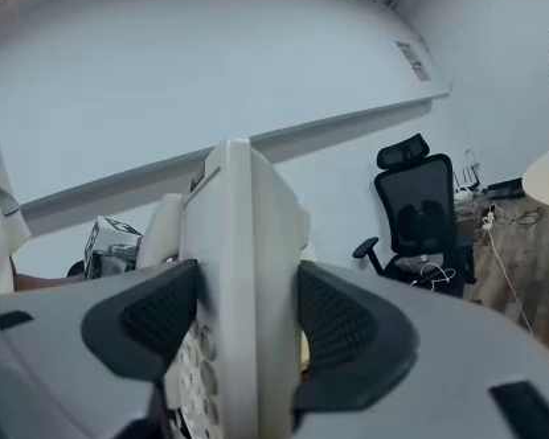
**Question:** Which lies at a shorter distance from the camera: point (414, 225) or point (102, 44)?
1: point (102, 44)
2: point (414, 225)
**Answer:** 1

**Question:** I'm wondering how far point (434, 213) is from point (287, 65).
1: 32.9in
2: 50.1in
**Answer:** 2

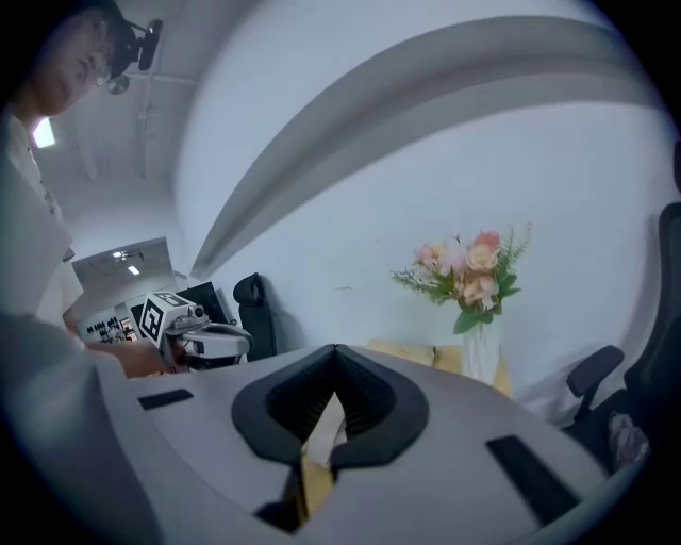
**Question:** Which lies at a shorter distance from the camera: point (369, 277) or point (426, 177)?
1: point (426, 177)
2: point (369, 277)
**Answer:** 1

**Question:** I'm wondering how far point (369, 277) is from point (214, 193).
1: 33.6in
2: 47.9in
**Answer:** 1

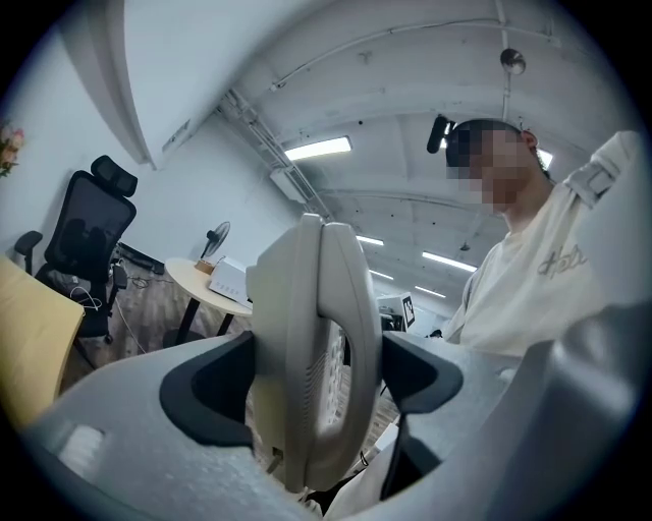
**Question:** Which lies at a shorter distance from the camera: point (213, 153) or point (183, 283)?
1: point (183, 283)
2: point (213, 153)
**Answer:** 1

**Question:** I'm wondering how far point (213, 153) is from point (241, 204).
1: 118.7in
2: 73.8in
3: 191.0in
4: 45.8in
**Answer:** 4

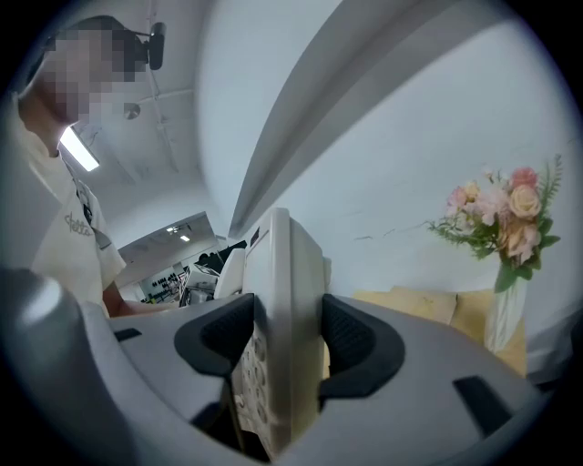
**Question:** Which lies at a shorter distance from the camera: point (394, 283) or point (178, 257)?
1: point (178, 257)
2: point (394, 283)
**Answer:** 2

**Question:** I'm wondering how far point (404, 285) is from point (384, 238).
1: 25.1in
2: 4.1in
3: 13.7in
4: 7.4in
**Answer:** 4

